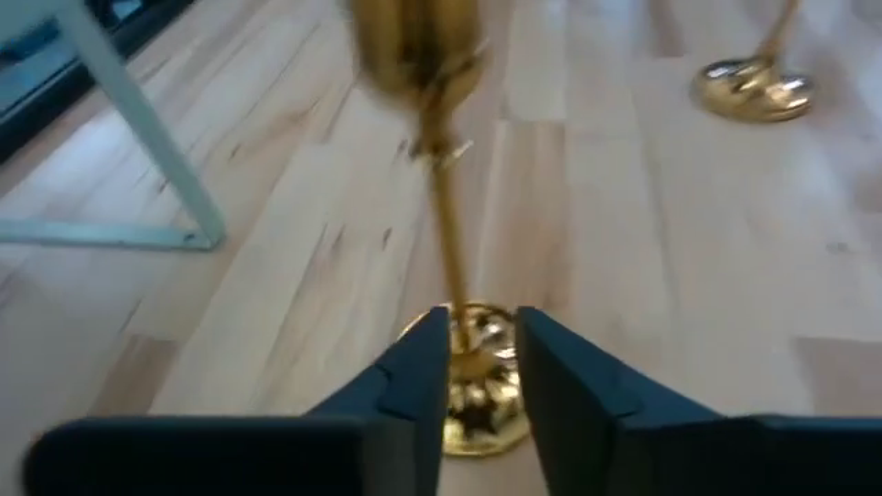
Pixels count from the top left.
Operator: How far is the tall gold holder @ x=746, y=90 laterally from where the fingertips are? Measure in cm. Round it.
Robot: right by 18 cm
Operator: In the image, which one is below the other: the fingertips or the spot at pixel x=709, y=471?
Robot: the spot at pixel x=709, y=471
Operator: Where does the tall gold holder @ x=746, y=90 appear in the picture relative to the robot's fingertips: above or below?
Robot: above
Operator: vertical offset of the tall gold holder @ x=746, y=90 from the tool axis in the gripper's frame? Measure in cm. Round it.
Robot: up by 6 cm
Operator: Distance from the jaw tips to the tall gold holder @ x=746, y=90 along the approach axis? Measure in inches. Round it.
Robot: 8 in
